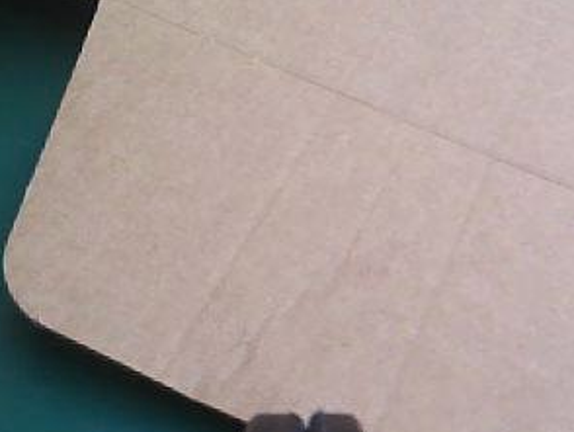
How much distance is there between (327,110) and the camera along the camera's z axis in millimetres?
232

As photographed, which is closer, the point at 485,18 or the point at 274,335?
the point at 274,335

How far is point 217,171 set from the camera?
217 millimetres

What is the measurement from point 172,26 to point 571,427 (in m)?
0.137

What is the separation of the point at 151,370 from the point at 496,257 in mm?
78

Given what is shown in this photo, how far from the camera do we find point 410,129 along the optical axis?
0.755ft

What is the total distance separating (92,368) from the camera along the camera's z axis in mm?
192

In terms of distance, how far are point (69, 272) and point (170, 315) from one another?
23 millimetres

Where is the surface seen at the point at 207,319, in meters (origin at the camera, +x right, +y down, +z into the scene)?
(-0.016, 0.021, 0.191)

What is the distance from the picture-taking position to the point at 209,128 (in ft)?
0.739

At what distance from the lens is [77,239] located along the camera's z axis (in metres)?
0.202

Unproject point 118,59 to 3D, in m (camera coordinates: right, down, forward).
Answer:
(-0.041, -0.038, 0.237)

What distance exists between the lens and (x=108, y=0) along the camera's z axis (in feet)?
0.823

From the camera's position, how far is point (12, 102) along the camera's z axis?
24.0 centimetres

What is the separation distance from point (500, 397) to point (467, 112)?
3.10 inches

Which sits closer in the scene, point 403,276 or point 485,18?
point 403,276

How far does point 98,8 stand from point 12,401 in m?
0.108

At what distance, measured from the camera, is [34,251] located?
199 mm

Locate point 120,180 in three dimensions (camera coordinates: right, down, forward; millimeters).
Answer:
(-37, -8, 213)

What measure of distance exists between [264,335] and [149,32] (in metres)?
0.094
